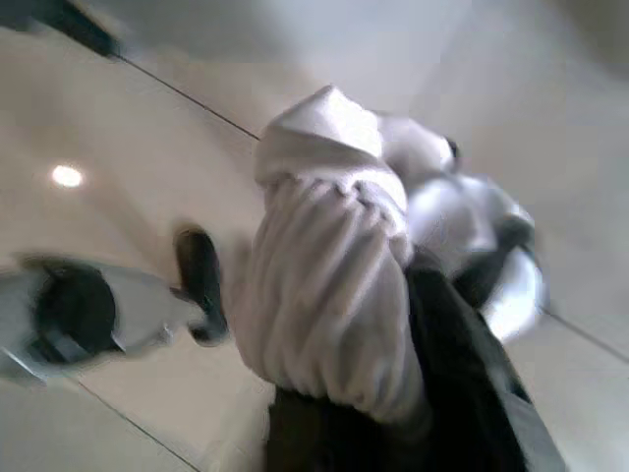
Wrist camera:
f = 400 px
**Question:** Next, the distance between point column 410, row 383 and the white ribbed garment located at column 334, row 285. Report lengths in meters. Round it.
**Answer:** About 0.02 meters.

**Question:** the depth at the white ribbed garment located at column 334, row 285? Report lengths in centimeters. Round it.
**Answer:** About 7 centimeters.

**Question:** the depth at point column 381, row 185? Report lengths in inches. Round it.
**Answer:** About 3 inches.

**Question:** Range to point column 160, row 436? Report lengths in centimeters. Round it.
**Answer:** About 69 centimeters.

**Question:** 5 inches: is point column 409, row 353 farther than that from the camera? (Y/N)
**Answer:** N.

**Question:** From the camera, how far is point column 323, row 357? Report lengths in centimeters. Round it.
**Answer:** About 6 centimeters.

